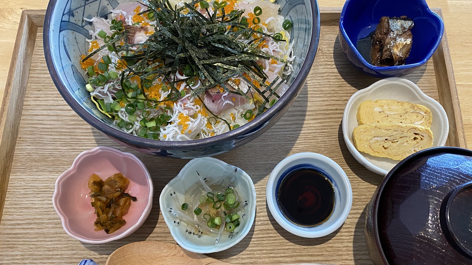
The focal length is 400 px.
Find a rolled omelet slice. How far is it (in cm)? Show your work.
Location: (391, 139)
Endpoints: (352, 139), (433, 139)
Size in pixels = 433 - 352 = 81 px
True size ≈ 5.6 cm
Depth = focal length · true size / size in pixels = 400 · 5.6 / 81 = 27.7 cm
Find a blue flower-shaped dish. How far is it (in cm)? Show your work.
Location: (390, 6)
Endpoints: (340, 20), (442, 31)
Size in pixels = √((442 - 340)² + (31 - 20)²) = 103 px
True size ≈ 8.0 cm
Depth = focal length · true size / size in pixels = 400 · 8.0 / 103 = 31.1 cm
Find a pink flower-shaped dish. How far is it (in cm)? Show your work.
Location: (80, 198)
Endpoints: (60, 217), (145, 167)
Size in pixels = √((145 - 60)² + (217 - 167)²) = 99 px
True size ≈ 6.8 cm
Depth = focal length · true size / size in pixels = 400 · 6.8 / 99 = 27.5 cm
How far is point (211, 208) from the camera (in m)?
0.274
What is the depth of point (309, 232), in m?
0.261
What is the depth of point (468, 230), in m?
0.196
